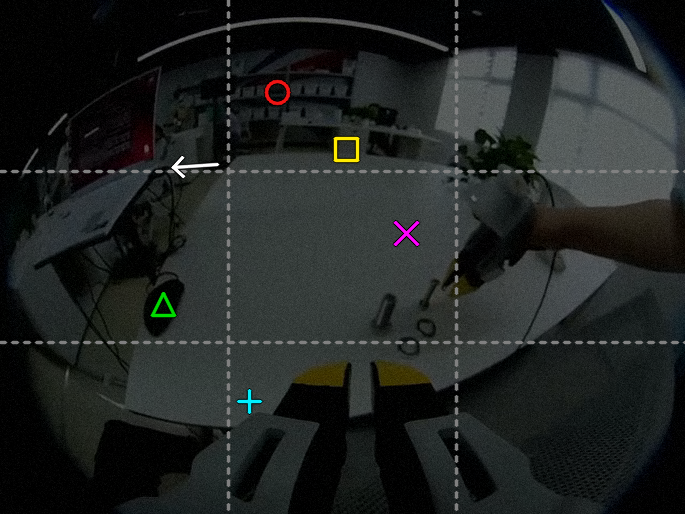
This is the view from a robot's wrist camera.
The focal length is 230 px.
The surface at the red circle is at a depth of 3.8 m.
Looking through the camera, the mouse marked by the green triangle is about 0.3 m away.
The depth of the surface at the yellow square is 2.9 m.
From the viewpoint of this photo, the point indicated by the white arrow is 2.3 m away.
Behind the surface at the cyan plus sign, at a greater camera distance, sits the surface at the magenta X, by 0.3 m.
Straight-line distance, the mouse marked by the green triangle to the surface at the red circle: 5.5 m.
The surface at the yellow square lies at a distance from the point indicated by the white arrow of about 2.6 m.
